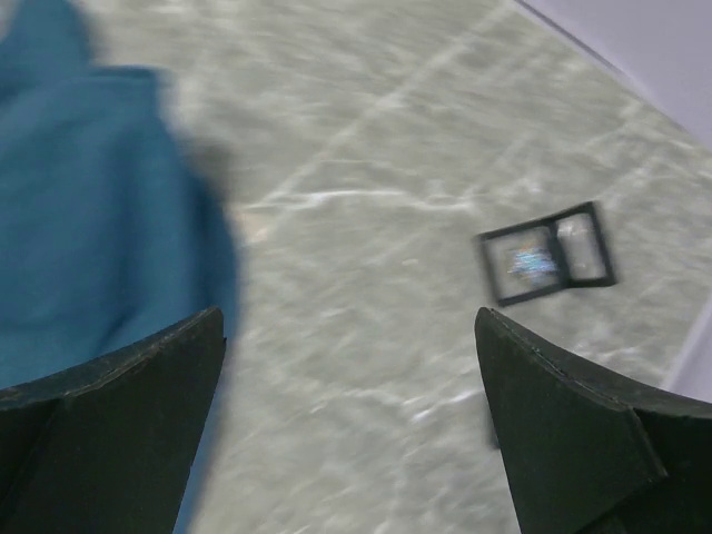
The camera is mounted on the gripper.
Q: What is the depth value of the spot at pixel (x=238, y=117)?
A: 0.397 meters
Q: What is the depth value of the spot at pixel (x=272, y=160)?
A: 0.397 meters
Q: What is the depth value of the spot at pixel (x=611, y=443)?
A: 0.068 meters
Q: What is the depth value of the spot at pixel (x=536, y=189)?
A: 0.418 meters
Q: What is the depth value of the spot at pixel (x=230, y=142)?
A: 0.395 meters
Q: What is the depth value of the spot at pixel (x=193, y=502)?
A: 0.359 meters
